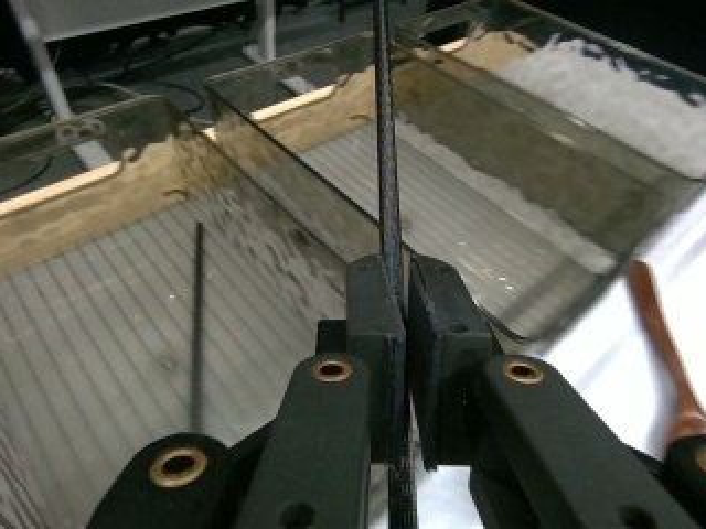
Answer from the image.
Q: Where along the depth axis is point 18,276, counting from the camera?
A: I'd say 28.8 centimeters.
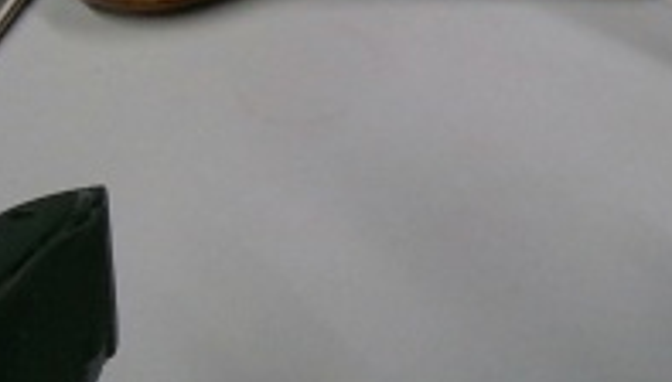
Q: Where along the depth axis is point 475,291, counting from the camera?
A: I'd say 15.1 centimeters.
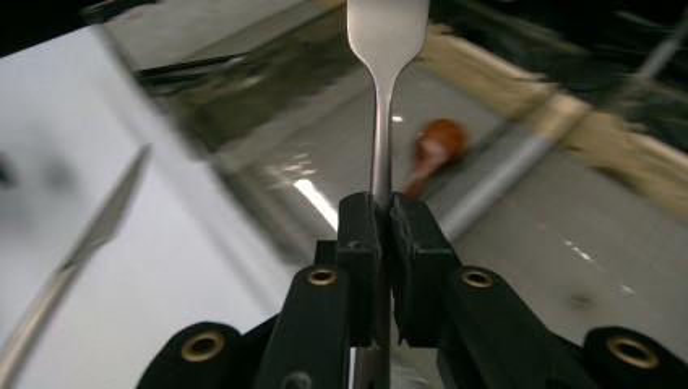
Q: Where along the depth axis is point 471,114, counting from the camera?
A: I'd say 33.3 centimeters.
